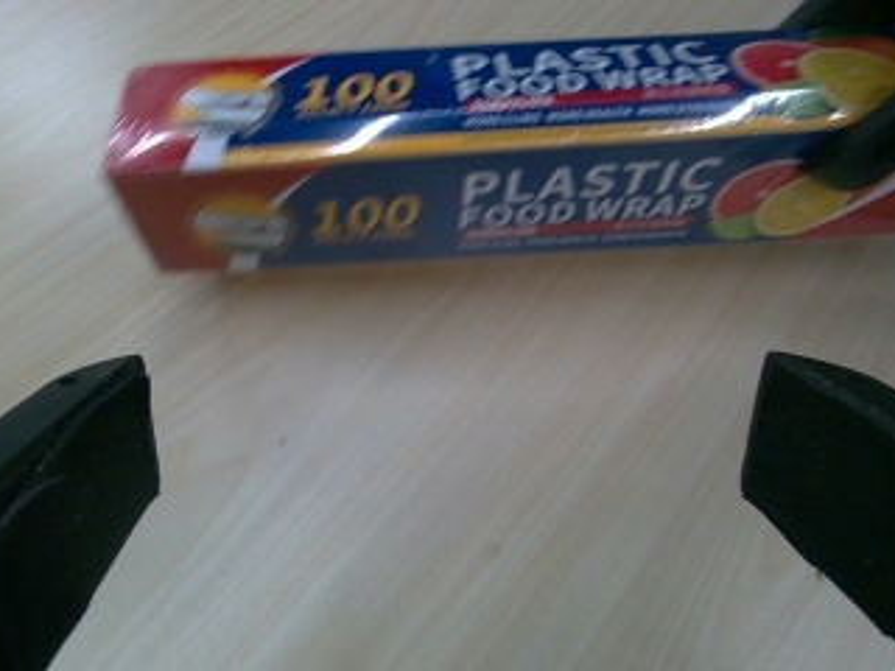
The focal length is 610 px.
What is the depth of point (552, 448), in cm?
22.9
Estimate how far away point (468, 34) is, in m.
0.336
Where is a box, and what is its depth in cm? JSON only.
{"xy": [476, 149], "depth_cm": 18.6}
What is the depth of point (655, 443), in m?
0.233
